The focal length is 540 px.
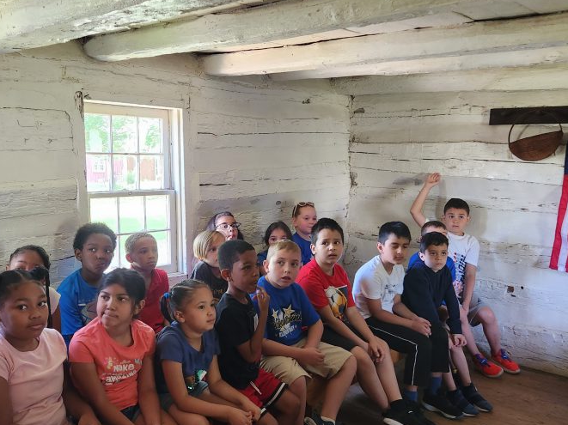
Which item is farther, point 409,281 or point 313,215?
point 313,215

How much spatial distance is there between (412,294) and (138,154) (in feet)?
6.71

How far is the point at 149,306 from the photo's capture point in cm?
294

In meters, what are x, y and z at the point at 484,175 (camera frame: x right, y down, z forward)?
(1.67, -0.30, 4.62)

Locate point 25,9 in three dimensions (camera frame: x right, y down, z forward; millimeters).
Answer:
(-1016, -798, 2090)

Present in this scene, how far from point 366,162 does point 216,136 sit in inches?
70.6

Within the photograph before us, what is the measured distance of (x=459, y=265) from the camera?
4.33 meters

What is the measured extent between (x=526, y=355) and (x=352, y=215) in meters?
1.94

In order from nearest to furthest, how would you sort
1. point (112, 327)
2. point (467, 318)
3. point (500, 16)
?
1. point (112, 327)
2. point (500, 16)
3. point (467, 318)

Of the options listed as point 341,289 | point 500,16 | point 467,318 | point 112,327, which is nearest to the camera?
point 112,327

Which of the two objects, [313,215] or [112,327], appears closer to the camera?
[112,327]

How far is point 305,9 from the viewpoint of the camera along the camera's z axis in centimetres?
229

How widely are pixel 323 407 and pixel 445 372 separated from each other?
103 centimetres

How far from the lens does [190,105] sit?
376 cm

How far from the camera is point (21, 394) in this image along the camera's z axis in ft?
5.84

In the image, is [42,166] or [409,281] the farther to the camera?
[409,281]

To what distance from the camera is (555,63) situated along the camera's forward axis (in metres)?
3.92

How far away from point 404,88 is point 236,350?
3.01 metres

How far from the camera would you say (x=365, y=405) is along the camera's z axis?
3631 millimetres

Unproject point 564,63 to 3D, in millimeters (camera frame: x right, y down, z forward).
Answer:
(1947, -1032, 3923)

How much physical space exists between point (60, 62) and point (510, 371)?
13.1 feet

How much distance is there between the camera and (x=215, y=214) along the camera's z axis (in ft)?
13.0

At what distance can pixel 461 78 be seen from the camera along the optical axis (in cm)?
434
